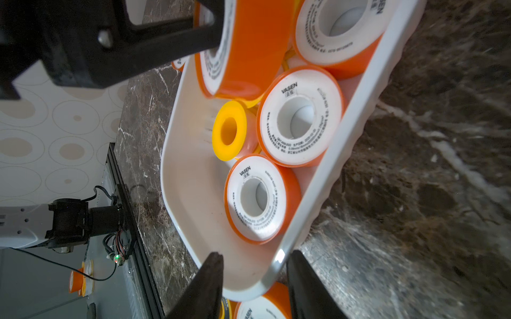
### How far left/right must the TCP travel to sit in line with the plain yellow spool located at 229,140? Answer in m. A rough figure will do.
For the plain yellow spool located at 229,140: 0.03 m left.

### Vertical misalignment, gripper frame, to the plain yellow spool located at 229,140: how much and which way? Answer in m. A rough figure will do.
A correction of 0.02 m up.

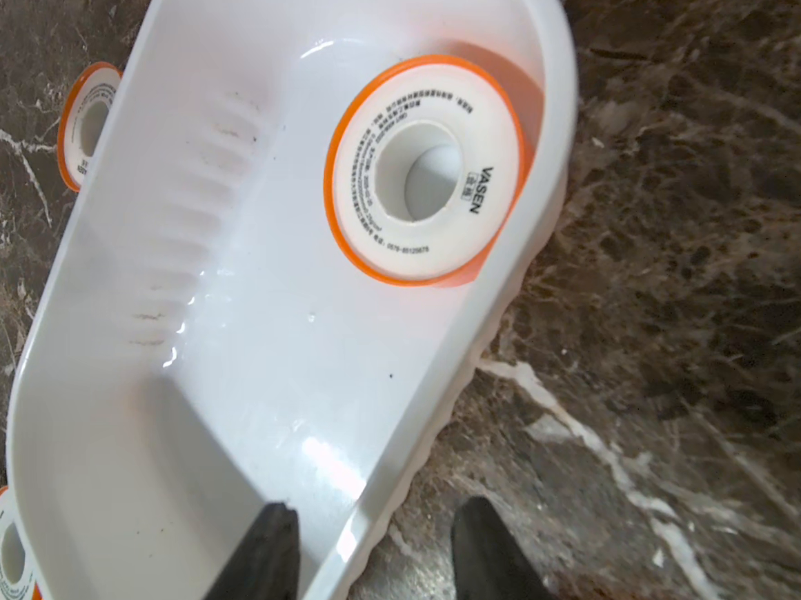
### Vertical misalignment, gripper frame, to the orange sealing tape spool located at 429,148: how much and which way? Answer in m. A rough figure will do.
A correction of 0.05 m up.

